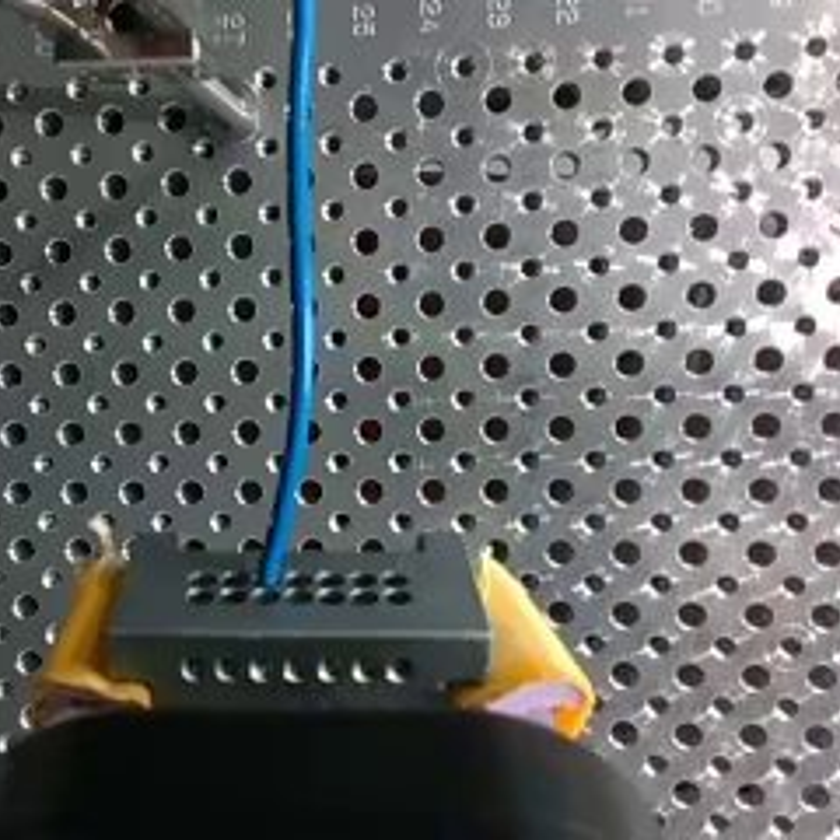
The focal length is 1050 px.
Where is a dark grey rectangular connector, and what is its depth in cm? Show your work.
Location: (355, 638)
Edge pixels: (113, 621), (484, 621)
Size in pixels = 484 − 113 = 371 px
Actual size ≈ 4.0 cm
Distance = focal length × actual size / size in pixels = 1050 × 4.0 / 371 = 11.3 cm
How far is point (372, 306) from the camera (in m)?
0.339
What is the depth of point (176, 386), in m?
0.345
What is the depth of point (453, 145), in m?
0.322
